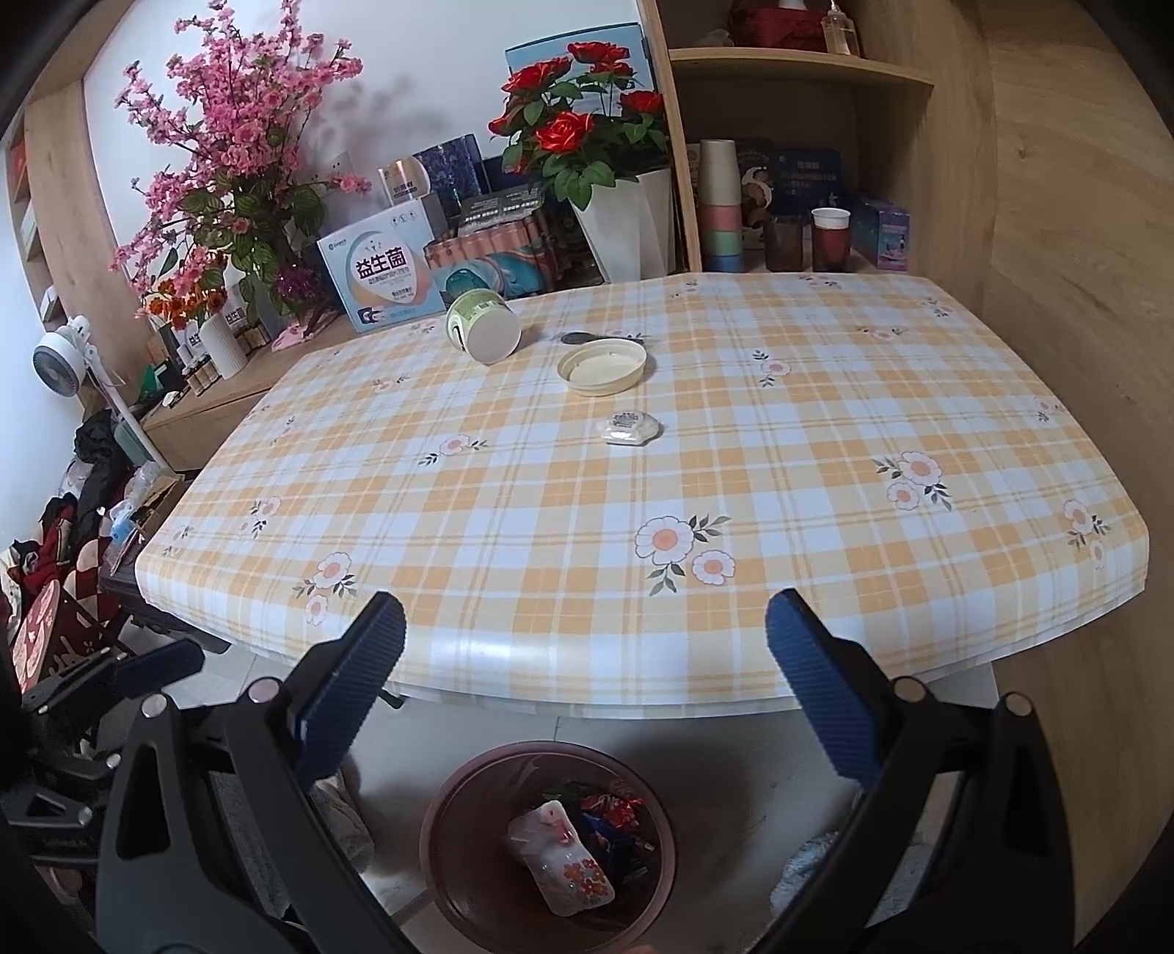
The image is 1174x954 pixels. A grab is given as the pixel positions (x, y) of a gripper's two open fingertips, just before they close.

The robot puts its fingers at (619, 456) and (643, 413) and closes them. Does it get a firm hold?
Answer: Yes

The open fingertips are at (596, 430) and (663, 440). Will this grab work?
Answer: Yes

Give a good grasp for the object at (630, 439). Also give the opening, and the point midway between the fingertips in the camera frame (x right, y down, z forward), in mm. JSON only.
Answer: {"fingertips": [[613, 461], [648, 409]], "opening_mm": 70, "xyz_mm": [36, -31, 371]}

